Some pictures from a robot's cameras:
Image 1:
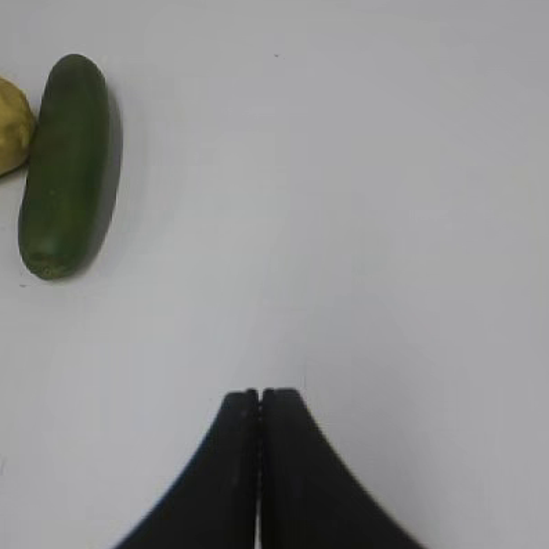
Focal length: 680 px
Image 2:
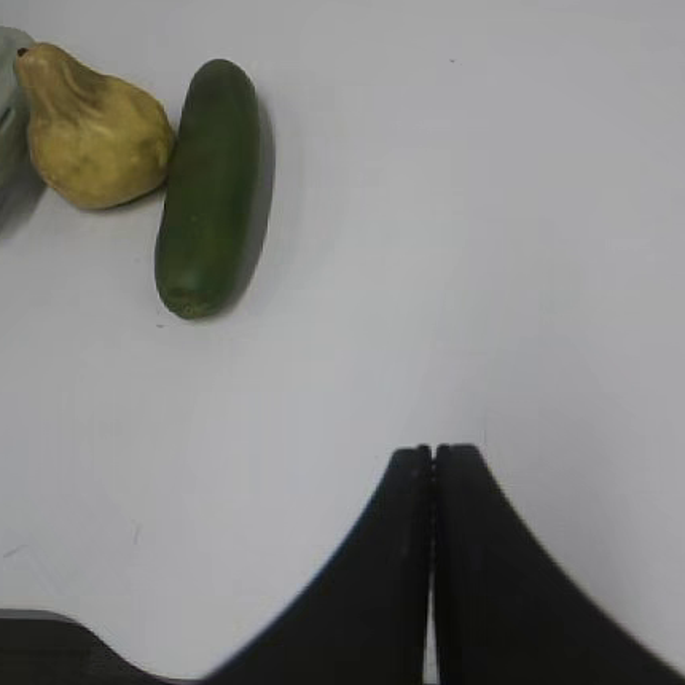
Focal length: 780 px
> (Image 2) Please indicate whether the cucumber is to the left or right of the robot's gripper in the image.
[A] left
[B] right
A
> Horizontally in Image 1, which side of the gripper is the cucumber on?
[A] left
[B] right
A
